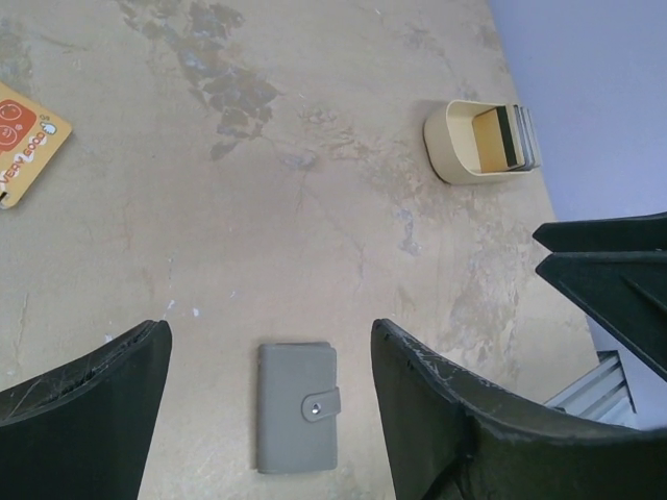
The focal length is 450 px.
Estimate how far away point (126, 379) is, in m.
0.11
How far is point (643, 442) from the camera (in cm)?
4.0
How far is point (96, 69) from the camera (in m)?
0.37
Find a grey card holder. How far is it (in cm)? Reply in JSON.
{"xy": [299, 395], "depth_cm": 38.7}
